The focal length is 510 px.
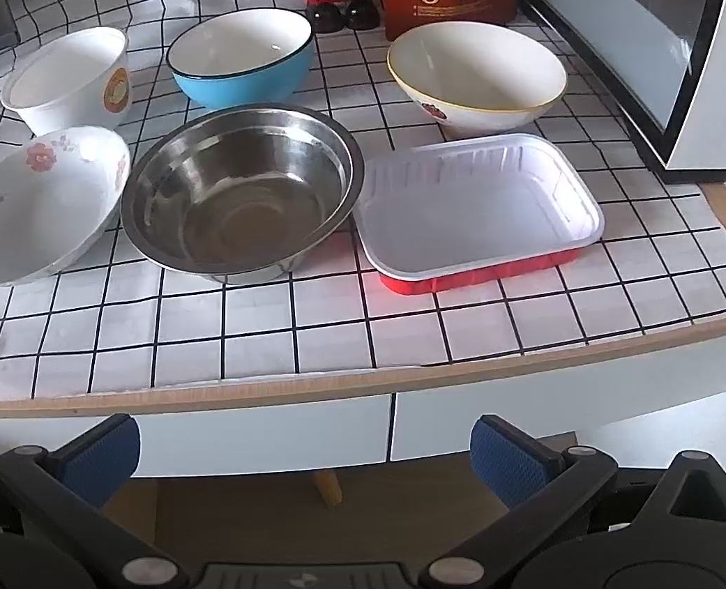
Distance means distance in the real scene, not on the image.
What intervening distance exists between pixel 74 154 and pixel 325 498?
893mm

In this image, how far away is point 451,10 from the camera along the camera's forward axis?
51.6cm

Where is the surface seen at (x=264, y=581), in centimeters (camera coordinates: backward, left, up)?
(-5.1, 1.0, -3.2)

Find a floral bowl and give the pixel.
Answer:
(41, 203)

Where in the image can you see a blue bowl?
[243, 60]

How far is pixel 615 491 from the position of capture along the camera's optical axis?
0.247ft

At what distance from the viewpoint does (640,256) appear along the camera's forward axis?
357 millimetres

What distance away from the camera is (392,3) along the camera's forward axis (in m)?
0.511

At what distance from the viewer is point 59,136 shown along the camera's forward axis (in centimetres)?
42.2

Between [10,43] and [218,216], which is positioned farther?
[10,43]

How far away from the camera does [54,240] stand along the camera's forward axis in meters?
0.386

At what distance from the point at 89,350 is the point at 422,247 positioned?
245 millimetres

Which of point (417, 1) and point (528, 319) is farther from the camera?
point (417, 1)

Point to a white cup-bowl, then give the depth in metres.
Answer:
(69, 78), 0.472 metres

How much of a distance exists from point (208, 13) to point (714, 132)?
57.1 centimetres

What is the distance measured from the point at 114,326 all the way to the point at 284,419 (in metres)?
0.135

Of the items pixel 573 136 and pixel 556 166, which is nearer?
pixel 556 166

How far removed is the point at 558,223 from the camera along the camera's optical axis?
377 millimetres

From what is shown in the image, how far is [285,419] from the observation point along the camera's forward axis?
1.031ft

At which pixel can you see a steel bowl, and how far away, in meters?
(240, 193), 0.394 meters

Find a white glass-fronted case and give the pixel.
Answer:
(716, 1)

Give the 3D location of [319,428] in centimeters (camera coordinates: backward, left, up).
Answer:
(-32.6, 2.7, -8.6)

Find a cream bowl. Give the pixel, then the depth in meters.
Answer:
[477,76], 0.460 meters
